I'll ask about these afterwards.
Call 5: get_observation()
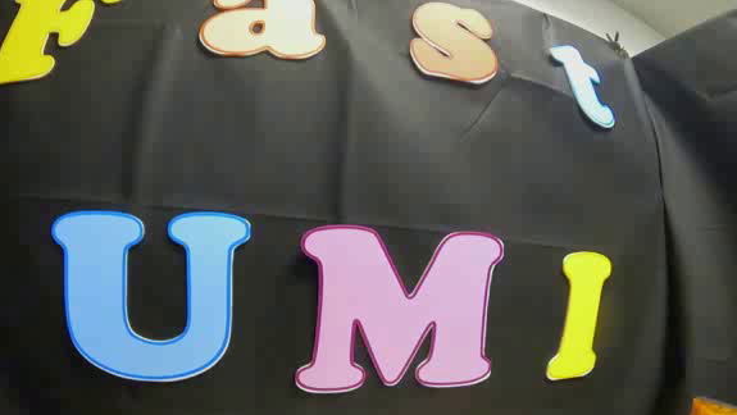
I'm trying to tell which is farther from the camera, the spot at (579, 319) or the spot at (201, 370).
the spot at (579, 319)
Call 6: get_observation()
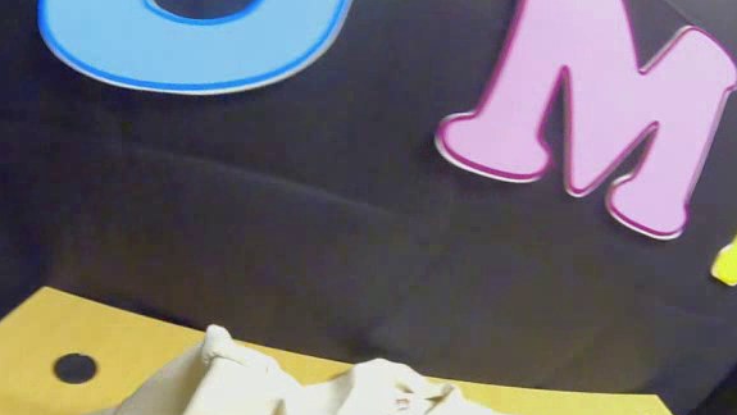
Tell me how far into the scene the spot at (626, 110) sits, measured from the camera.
Maybe 353 mm.
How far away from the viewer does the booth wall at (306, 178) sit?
It's roughly 381 mm from the lens.
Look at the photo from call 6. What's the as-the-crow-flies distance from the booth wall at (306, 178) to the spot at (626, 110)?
It's about 338 mm.
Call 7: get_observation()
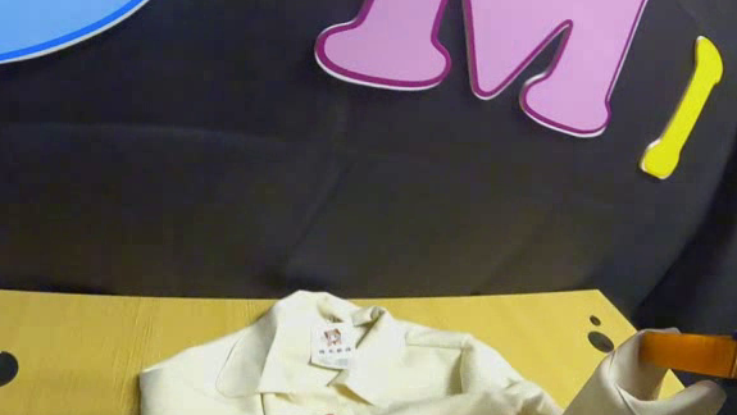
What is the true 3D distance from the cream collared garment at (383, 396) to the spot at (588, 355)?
About 367 mm, straight-line.
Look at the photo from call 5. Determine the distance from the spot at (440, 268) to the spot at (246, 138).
Around 410 mm, point to point.
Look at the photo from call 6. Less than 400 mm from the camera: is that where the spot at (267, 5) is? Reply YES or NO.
YES
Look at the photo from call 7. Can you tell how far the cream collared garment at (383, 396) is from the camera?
388 mm.
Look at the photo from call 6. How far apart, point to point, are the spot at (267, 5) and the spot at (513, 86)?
approx 225 mm
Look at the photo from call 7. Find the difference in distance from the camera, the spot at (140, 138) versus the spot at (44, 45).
My estimate is 90 mm.
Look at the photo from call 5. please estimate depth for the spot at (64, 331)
Roughly 529 mm.
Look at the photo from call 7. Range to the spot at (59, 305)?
I'd say 375 mm.
